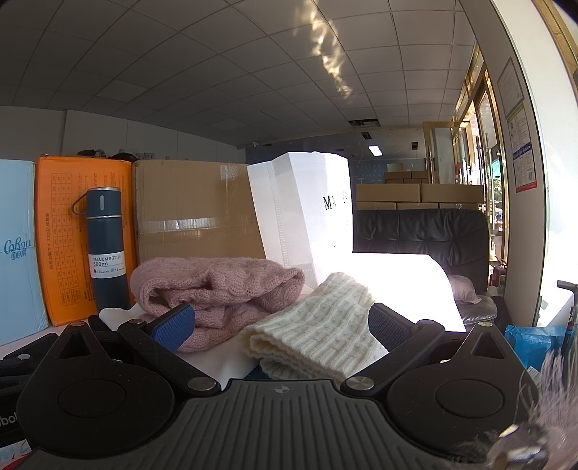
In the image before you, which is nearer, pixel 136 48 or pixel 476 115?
pixel 136 48

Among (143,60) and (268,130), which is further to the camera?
(268,130)

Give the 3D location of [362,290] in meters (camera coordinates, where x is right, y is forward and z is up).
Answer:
(0.110, 0.343, -0.066)

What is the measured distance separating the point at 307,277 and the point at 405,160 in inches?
232.76

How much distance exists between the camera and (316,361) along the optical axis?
20.2 centimetres

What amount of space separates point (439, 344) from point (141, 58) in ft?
10.702

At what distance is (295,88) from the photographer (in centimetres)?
329.4

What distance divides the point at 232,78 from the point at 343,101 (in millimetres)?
1776

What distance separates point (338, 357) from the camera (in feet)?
0.682

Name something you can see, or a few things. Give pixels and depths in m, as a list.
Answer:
- black chair (419, 239): 1.601 m
- folded cream knit garment (318, 333): 0.244 m
- white bag (303, 213): 0.491 m

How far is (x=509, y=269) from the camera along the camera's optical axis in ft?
3.604

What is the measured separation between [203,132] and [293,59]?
112.82 inches

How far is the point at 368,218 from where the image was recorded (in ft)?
6.018

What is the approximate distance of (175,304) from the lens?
261mm

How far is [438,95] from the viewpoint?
3.076 m

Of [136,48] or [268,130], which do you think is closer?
[136,48]

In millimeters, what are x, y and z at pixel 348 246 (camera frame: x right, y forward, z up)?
(188, 720, -16)

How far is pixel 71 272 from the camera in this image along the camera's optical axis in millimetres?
364
